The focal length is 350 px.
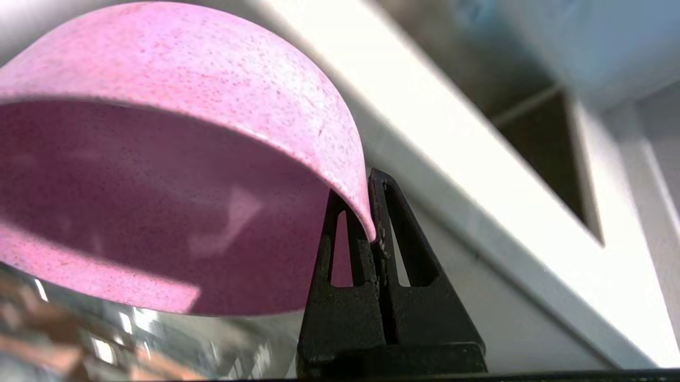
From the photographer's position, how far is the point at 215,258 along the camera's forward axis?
0.183 m

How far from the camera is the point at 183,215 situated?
0.177 metres

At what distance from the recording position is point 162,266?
174 millimetres

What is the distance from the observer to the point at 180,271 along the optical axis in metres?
0.177

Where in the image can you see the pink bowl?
(176, 158)

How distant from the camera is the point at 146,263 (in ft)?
0.560

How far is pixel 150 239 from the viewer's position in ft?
0.562
